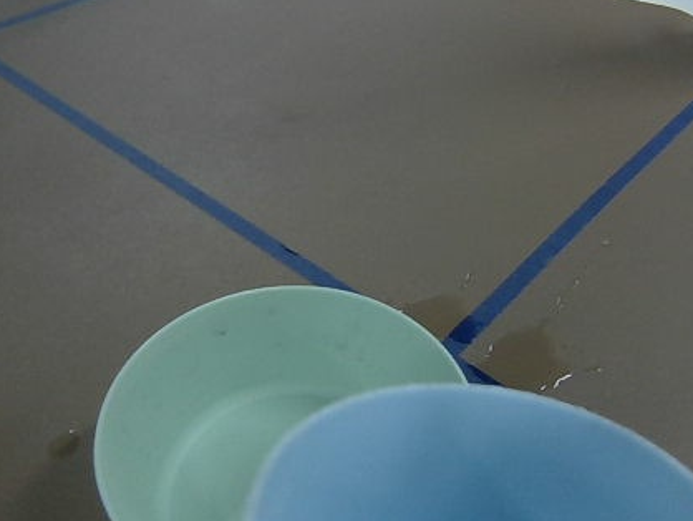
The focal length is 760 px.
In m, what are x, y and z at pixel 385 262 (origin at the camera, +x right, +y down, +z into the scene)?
(0.019, 0.001, 0.368)

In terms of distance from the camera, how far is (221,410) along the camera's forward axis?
0.289 meters

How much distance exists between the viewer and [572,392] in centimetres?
31.1

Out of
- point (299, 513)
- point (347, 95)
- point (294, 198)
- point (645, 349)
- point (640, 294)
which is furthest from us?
point (347, 95)

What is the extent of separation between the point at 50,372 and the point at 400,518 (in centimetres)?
20.6

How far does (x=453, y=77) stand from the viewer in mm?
506

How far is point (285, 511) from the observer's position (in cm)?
14.0

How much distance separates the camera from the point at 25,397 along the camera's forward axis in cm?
30.6

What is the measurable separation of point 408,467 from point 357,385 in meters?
0.141

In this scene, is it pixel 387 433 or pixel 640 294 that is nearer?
pixel 387 433

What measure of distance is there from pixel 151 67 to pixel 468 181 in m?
0.228

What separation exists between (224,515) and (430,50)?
36.9 centimetres

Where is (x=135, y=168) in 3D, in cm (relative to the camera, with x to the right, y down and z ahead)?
(-11.4, -5.0, 42.2)

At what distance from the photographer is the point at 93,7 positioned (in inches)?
22.37

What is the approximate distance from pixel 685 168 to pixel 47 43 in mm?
418

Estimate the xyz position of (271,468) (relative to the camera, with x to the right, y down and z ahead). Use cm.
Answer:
(-1.3, 3.7, 13.7)

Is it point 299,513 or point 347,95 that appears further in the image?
point 347,95

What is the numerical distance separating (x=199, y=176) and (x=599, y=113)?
0.249m

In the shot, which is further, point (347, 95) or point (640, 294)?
point (347, 95)

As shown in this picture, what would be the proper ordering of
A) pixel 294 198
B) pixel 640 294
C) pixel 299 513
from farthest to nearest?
pixel 294 198 > pixel 640 294 > pixel 299 513

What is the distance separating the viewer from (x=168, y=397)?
0.897 ft

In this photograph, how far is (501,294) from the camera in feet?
1.158

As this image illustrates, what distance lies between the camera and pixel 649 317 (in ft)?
1.126
